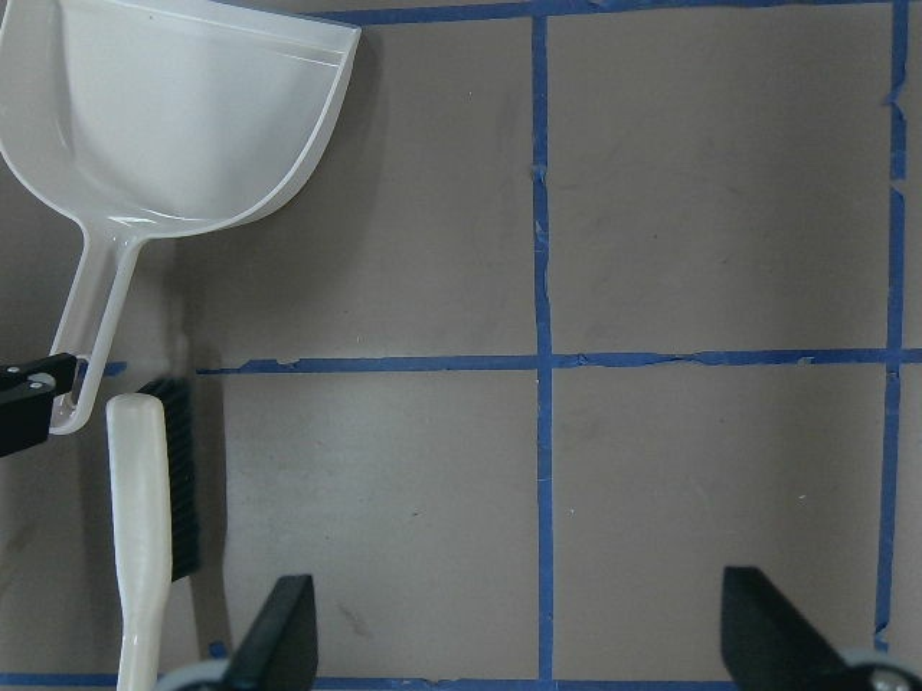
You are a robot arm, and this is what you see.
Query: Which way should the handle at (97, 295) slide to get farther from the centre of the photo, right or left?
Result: left
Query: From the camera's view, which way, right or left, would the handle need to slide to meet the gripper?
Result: right
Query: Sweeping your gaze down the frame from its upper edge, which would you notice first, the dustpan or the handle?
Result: the dustpan
